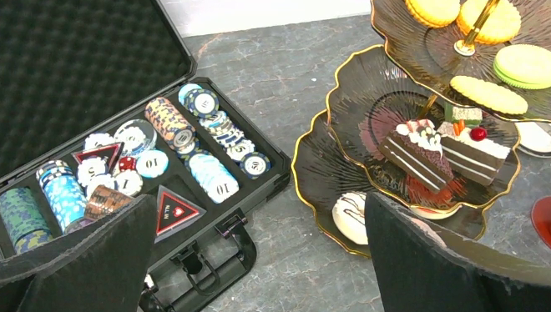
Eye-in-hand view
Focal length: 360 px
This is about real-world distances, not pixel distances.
The spot at pixel 393,300 and the spot at pixel 362,90 sit about 30 cm from each other.
As the crow flies, the spot at pixel 340,199 to the spot at pixel 304,242 is 7 cm.
From the lens, the spot at pixel 304,242 is about 45 cm away.
The real-world distance between the spot at pixel 228,288 and the spot at pixel 364,126 is approximately 24 cm.
The spot at pixel 446,154 is at a depth of 36 cm.
From where the picture was taken, the spot at pixel 362,90 is about 39 cm away.
